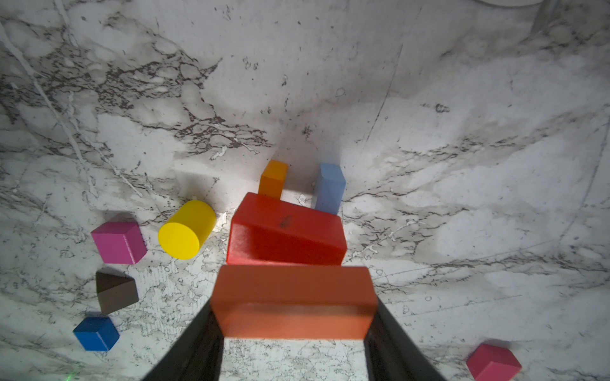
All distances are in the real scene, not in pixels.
The Euclidean distance from pixel (x=256, y=361) to pixel (x=378, y=190) measures 23 centimetres.
The camera sees pixel (x=278, y=213) at a depth of 12 centimetres.
Of pixel (x=123, y=324) and pixel (x=507, y=302), the camera is closer to pixel (x=507, y=302).
